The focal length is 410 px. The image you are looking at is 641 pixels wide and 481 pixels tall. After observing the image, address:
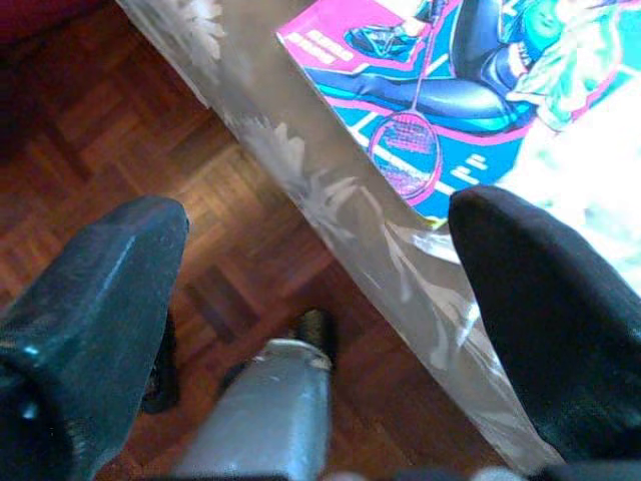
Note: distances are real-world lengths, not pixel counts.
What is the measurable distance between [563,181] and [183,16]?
232mm

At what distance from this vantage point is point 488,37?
19.6 cm

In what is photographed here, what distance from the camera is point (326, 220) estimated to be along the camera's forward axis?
0.28 metres

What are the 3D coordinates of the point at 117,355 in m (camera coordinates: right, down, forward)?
(-0.033, 0.019, 0.065)

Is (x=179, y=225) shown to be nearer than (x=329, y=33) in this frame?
Yes

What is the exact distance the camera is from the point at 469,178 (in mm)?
196

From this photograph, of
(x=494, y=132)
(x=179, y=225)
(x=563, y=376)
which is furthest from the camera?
(x=494, y=132)

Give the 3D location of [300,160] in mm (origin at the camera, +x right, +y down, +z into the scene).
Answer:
(-11, -46, 249)

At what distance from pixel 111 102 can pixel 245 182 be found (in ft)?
1.21

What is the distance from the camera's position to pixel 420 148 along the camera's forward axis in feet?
0.66

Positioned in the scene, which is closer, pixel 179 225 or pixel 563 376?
pixel 563 376

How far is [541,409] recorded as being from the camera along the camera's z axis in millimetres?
70

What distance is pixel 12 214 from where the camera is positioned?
841 mm

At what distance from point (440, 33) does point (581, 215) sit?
11.3 centimetres

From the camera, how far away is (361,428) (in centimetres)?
68.6

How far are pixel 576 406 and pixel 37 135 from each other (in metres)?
1.04

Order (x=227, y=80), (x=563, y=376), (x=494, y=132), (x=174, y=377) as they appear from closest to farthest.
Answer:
(x=563, y=376) → (x=494, y=132) → (x=227, y=80) → (x=174, y=377)

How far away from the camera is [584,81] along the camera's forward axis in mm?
195

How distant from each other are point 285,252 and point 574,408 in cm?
64.5

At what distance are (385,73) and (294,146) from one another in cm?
6.8

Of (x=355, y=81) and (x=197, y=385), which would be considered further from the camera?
(x=197, y=385)

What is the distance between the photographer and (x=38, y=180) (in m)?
0.84

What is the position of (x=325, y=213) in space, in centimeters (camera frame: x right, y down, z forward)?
(0.4, -1.4, 27.1)
